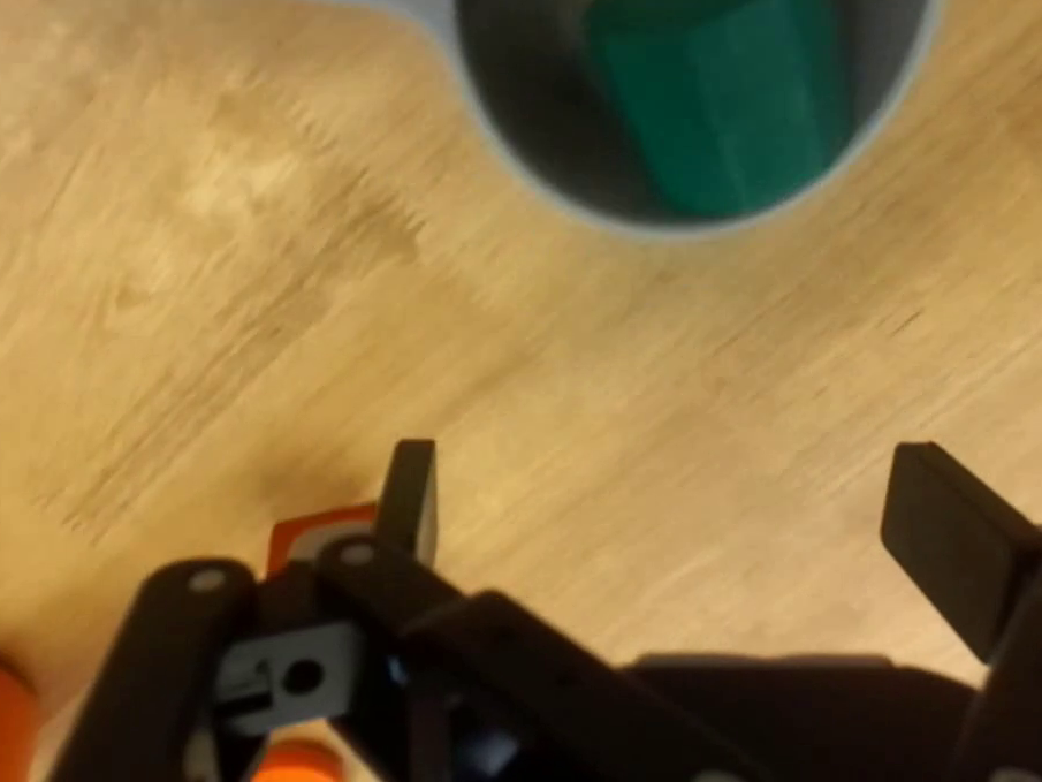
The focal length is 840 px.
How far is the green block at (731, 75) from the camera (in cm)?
14.1
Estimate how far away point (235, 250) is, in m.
0.208
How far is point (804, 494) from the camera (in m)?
0.271
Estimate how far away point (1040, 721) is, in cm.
7.6
